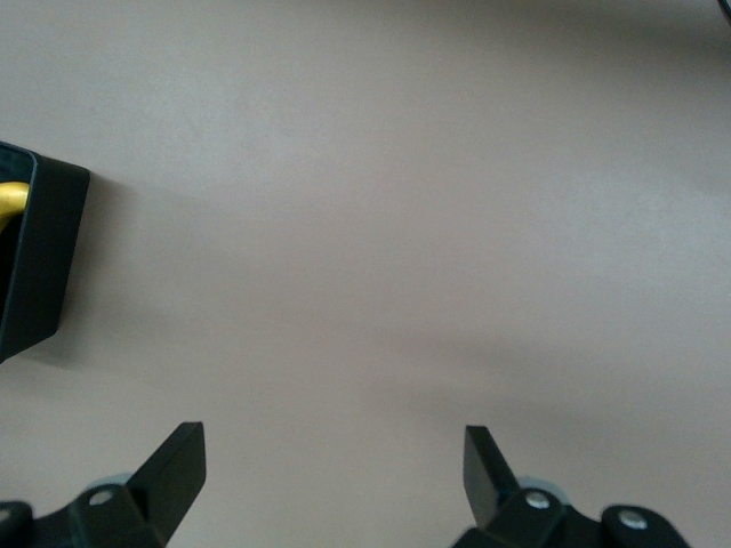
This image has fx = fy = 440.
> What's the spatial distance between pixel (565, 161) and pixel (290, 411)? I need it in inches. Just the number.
18.4
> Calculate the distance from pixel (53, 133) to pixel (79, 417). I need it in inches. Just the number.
14.4
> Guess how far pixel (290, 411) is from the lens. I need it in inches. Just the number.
22.7
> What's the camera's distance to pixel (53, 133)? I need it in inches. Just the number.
21.1
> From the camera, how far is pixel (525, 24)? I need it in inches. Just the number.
20.4
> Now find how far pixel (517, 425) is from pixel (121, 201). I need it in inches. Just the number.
22.8
